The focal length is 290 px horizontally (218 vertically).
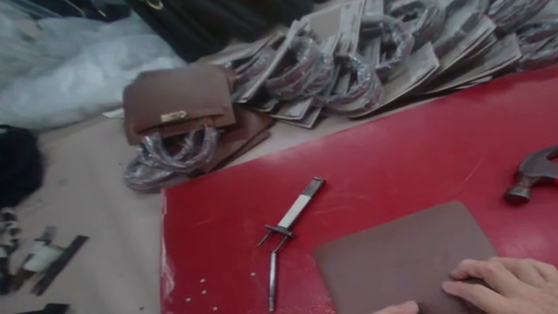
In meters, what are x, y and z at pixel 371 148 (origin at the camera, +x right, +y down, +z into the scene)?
(0.124, -0.021, 0.412)

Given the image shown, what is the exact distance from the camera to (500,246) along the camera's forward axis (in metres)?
0.225

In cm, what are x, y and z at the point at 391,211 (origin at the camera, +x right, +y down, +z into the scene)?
(12.4, 7.7, 31.8)

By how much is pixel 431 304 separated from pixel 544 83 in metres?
0.407

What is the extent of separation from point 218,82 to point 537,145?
0.522 m

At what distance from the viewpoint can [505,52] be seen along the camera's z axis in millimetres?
388

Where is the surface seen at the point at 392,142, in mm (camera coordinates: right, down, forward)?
(151, -32, 402)

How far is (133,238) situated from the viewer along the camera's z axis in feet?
1.738

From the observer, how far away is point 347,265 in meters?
0.295

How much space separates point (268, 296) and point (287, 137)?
33.3cm

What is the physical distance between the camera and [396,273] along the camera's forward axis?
259 mm

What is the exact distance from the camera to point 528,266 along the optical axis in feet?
0.584

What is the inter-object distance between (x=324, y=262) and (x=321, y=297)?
0.050 metres

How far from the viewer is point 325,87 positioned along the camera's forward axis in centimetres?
50.9

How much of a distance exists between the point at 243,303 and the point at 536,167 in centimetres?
38.6

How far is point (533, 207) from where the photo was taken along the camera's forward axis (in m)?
0.236

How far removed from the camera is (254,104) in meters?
0.617
